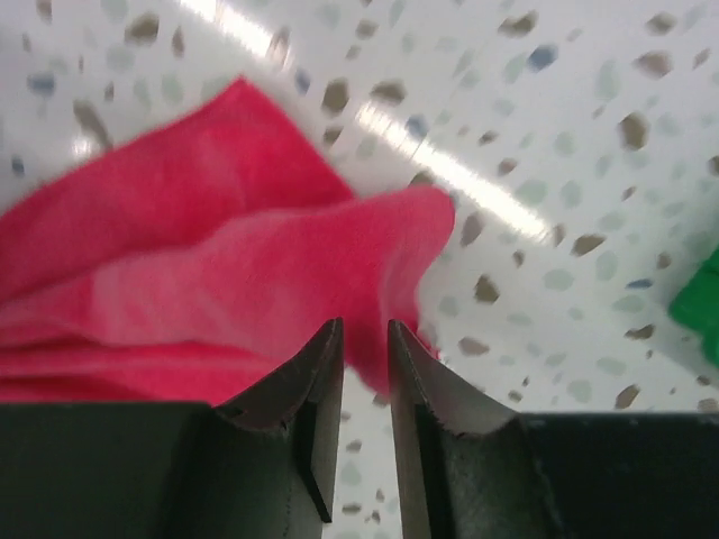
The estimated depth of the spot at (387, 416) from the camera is 29.9 cm.
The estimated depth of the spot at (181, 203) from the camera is 24.5 cm.
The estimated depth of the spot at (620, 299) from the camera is 28.4 cm.
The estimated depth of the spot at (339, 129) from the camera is 25.5 cm.
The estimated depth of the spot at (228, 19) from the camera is 24.0 cm.
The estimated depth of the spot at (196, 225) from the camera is 24.7 cm.
